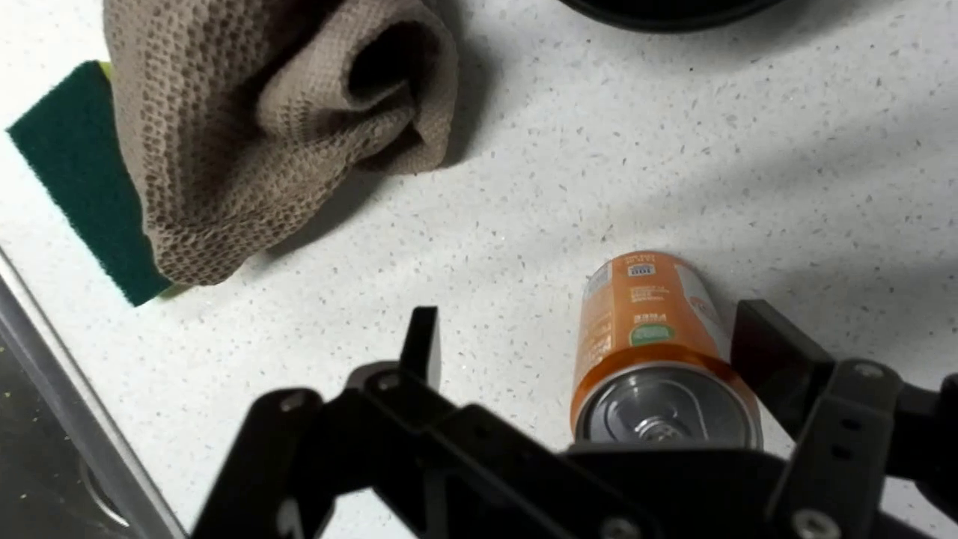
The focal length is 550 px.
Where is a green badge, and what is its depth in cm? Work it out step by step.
Position in the image: (647, 334)
Opposite edges: (629, 337), (672, 329)
Apparent size = √((672 - 629)² + (337 - 329)²) = 44 px
Real size ≈ 1.4 cm
Distance = focal length · real size / apparent size = 550 · 1.4 / 44 = 17.5 cm
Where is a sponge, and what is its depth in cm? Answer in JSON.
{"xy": [64, 132], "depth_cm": 27.3}
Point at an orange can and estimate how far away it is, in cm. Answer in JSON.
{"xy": [660, 390], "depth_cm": 16.4}
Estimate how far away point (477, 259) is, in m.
0.269
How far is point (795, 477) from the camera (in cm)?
7.6
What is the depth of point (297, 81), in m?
0.187
